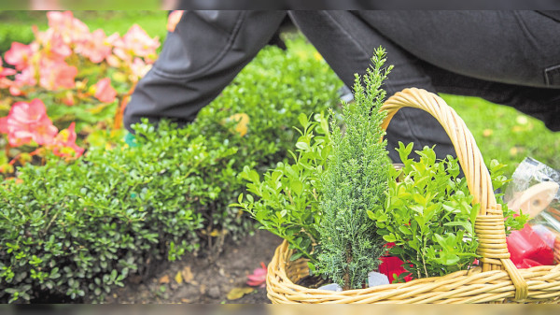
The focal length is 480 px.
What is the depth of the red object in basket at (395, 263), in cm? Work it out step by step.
Opposite edges: (386, 243), (406, 281)
True size ≈ 11.6 cm
Apparent size = √((406 − 386)² + (281 − 243)²) = 43 px
Depth = focal length × true size / apparent size = 480 × 11.6 / 43 = 129.5 cm
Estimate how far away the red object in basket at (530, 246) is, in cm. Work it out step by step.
Opposite edges: (507, 246), (553, 246)
True size ≈ 12.3 cm
Apparent size = 553 − 507 = 46 px
Depth = focal length × true size / apparent size = 480 × 12.3 / 46 = 128.3 cm
